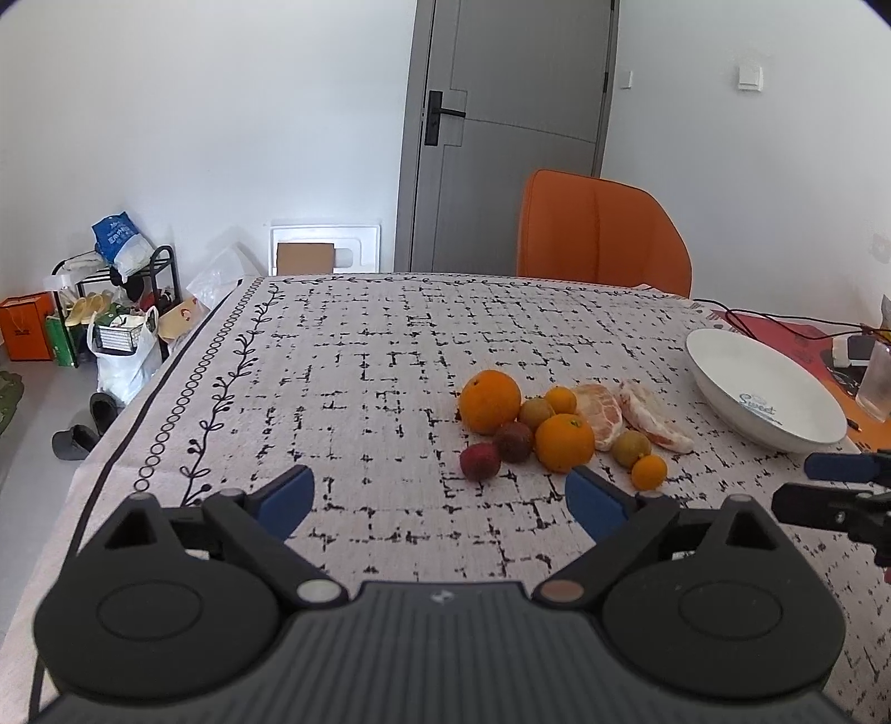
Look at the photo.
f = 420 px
Tell me which of the large round orange at 490,400 and the white plate at 753,385 is more distant from the lens. Answer in JSON. -> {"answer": "white plate"}
Any idea how wide the small dark red fruit at 480,463 is, in cm? Answer in JSON. -> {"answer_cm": 2.3}
Find the depth of the small dark red fruit at 480,463. I need it in cm. Answer in JSON. -> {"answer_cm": 23.1}
